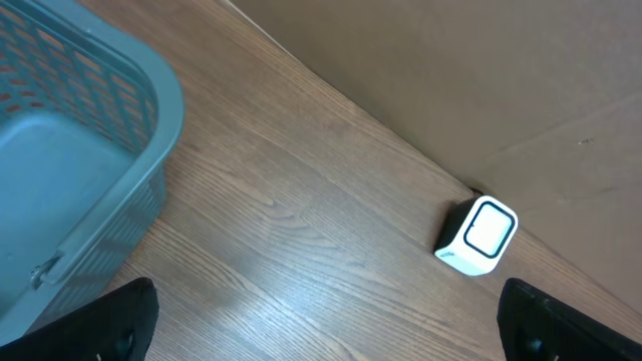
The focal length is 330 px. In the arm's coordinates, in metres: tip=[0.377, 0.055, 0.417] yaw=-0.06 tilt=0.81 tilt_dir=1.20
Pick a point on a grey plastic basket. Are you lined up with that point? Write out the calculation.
Grey plastic basket: at (92, 110)
Going straight down, the gripper lands at: (230, 285)
Error right in the image ≈ -0.192 m
Error up in the image ≈ 0.204 m
Image right, in the arm's axes = (cos(yaw), sin(yaw)) = (cos(-0.06), sin(-0.06)) = (0.998, -0.060)
Image up, in the arm's axes = (-sin(yaw), cos(yaw)) = (0.060, 0.998)
Move = error right × image right + error up × image up = -0.192 × (0.998, -0.060) + 0.204 × (0.060, 0.998) = (-0.179, 0.215) m
Target = tip + move = (0.377, 0.055) + (-0.179, 0.215) = (0.198, 0.270) m
Distance to move = √((-0.179)² + 0.215²) = 0.280 m
Lined up (within 0.02 m)? 0.280 ≥ 0.02, so no
